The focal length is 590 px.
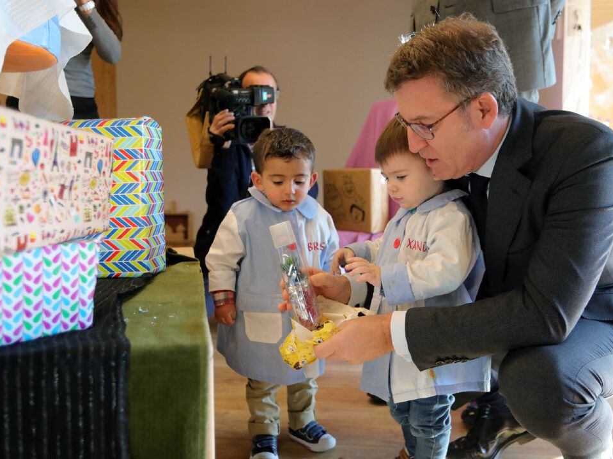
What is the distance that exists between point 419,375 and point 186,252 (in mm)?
868

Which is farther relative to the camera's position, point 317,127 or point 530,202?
point 317,127

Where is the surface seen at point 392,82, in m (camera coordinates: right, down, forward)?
(0.15, -0.26, 1.04)

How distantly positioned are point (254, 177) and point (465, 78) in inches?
27.8

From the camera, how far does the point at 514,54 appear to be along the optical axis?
1725 mm

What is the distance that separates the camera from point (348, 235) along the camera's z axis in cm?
235

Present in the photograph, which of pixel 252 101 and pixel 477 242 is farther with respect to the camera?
pixel 252 101

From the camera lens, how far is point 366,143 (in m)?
2.60

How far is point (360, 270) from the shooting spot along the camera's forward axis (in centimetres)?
107

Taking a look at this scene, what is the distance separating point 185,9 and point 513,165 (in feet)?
12.0

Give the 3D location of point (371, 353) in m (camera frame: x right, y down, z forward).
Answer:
(0.11, 0.21, 0.98)

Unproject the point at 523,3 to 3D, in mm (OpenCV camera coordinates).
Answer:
(620, -645, 1690)

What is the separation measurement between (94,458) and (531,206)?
0.76 m

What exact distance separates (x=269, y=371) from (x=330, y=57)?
323 centimetres

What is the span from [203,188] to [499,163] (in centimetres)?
347

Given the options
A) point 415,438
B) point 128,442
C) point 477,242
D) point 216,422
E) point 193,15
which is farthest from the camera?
point 193,15

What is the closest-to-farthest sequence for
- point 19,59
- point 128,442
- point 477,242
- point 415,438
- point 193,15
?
point 128,442, point 19,59, point 477,242, point 415,438, point 193,15

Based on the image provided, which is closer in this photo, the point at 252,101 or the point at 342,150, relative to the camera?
the point at 252,101

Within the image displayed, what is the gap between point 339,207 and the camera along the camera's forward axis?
245 cm

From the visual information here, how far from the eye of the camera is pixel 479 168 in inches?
42.9

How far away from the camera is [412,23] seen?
6.57ft

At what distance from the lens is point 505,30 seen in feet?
5.65

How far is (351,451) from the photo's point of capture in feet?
4.89
